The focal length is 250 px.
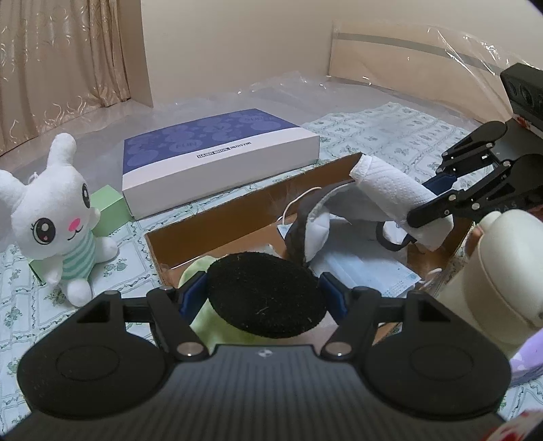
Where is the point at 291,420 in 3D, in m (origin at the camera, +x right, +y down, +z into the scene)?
(0.005, 0.038, 0.035)

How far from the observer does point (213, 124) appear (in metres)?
0.544

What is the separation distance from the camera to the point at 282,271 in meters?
0.137

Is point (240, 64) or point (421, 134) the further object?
point (240, 64)

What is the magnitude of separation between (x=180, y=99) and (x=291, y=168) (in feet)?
2.767

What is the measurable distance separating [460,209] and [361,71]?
159.5 cm

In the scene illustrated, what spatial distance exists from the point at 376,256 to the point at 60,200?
35.4 cm

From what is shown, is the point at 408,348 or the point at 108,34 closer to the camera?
the point at 408,348

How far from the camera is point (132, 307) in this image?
80 millimetres

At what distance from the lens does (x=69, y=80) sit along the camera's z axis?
113.0 centimetres

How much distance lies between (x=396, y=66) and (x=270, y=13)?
79.7 cm

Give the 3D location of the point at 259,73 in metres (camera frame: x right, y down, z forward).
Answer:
(-0.030, -0.790, 1.257)

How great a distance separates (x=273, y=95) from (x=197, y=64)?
429 millimetres

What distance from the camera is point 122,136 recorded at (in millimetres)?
687

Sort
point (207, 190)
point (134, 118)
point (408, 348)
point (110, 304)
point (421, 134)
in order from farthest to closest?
point (134, 118) → point (421, 134) → point (207, 190) → point (110, 304) → point (408, 348)

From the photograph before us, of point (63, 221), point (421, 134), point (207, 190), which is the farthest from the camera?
point (421, 134)

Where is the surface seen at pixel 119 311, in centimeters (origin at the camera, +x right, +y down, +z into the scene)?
(-5.1, 3.4, 7.3)

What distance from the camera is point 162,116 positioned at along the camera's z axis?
83.3 cm

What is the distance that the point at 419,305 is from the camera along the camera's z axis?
7.5 cm

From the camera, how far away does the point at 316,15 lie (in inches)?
49.03

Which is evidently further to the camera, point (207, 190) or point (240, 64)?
point (240, 64)

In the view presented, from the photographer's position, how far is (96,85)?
1.271 meters

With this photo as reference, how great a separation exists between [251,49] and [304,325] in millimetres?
1404
